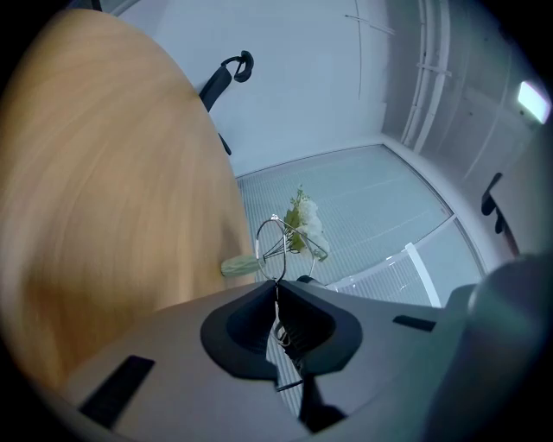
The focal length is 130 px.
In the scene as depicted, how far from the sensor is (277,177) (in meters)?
1.10

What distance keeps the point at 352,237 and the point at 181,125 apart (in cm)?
93.2

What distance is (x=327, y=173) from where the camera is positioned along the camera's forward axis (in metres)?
1.04

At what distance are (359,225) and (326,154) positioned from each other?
0.83 meters

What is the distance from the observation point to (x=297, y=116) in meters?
1.08

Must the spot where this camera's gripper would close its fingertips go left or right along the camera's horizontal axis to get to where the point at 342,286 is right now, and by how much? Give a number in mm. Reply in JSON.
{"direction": "right", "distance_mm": 327}

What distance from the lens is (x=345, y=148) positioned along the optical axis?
3.892 feet

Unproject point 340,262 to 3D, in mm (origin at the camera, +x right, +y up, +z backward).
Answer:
(350, -240, -649)

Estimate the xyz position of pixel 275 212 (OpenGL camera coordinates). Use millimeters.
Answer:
(-9, 42, -902)

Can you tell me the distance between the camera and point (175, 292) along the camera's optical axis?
16.4 centimetres

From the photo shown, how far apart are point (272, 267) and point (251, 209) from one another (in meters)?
0.46

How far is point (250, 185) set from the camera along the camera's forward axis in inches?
43.68

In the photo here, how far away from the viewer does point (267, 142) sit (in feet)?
4.04

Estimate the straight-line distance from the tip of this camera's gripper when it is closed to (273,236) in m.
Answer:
0.70

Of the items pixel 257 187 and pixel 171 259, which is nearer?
pixel 171 259

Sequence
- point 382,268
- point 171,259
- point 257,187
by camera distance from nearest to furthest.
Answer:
point 171,259 < point 382,268 < point 257,187

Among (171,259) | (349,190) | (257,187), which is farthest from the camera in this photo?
(257,187)

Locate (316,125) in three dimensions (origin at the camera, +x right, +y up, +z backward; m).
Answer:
(0.426, 0.993, -1.182)

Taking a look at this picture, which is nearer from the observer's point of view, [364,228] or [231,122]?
[364,228]

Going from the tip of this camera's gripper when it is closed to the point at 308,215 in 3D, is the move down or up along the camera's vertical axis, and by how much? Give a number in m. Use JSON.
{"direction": "up", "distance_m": 0.061}

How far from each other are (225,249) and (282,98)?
1316mm

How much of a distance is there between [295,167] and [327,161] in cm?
31.3

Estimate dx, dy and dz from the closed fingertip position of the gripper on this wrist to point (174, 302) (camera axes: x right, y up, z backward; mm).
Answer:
(-168, -79, -44)

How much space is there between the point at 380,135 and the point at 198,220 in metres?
2.18

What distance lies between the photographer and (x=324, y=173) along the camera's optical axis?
3.419ft

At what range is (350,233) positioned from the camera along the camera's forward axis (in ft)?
2.40

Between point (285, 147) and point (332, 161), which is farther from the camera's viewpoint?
point (285, 147)
